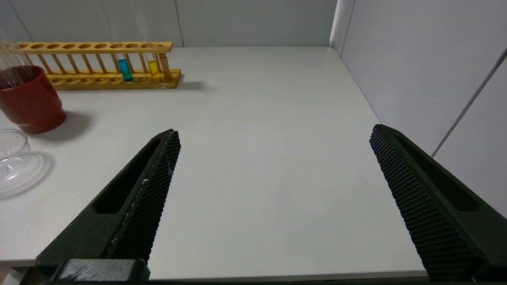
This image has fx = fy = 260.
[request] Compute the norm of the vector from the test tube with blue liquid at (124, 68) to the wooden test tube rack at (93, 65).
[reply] 168 mm.
